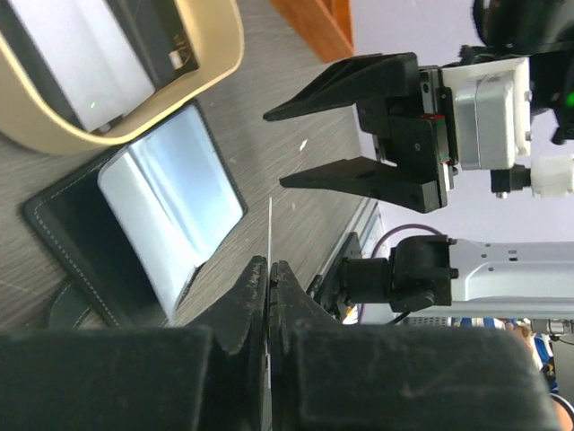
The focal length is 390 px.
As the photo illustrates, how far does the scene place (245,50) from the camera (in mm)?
377

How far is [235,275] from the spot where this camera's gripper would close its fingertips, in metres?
0.182

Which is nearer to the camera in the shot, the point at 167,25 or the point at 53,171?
the point at 53,171

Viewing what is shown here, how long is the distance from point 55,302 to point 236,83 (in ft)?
0.811

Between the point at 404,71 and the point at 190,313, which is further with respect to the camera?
the point at 190,313

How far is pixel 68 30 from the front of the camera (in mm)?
185

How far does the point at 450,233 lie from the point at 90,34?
0.740 metres

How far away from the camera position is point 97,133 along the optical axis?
0.199m

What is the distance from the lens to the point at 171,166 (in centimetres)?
25.5

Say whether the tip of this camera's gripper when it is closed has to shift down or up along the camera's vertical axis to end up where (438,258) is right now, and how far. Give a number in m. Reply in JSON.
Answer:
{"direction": "down", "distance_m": 0.033}

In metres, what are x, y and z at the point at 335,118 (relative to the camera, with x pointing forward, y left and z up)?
(0.622, -0.077, 0.155)

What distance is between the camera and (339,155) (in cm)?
61.7

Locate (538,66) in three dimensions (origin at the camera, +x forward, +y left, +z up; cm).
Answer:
(27.2, -17.4, 10.3)

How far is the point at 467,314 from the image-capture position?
477 mm

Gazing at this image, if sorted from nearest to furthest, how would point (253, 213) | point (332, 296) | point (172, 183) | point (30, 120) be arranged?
point (30, 120), point (172, 183), point (253, 213), point (332, 296)

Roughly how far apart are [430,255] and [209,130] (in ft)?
1.041

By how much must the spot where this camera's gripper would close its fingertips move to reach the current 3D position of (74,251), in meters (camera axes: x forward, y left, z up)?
(0.039, 0.098, 0.001)

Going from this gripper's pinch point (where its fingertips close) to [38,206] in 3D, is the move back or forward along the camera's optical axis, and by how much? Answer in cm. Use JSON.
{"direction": "forward", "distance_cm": 2.7}

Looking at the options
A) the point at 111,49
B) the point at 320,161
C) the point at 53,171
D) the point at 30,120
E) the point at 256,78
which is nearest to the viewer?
the point at 30,120

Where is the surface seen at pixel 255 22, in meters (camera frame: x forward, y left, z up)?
(0.401, 0.033, 0.200)

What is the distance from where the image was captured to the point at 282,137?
43.4 cm

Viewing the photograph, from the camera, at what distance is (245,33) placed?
0.380m

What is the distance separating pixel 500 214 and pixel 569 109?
1.683 ft

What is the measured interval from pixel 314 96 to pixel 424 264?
0.942ft

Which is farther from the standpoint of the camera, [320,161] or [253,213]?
[320,161]

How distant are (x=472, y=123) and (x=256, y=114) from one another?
23.4cm

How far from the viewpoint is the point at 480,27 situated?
0.271m
